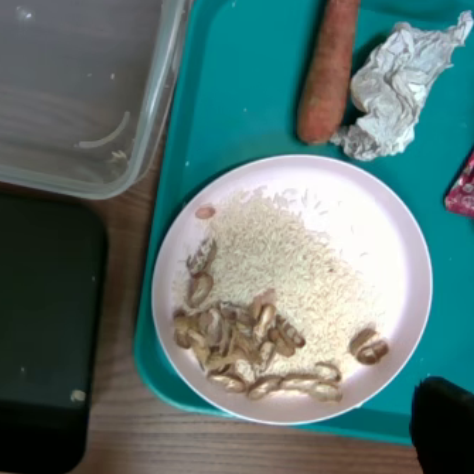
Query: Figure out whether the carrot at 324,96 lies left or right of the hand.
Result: right
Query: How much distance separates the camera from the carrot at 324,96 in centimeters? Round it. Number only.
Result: 27
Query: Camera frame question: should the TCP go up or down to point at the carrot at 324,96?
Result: up
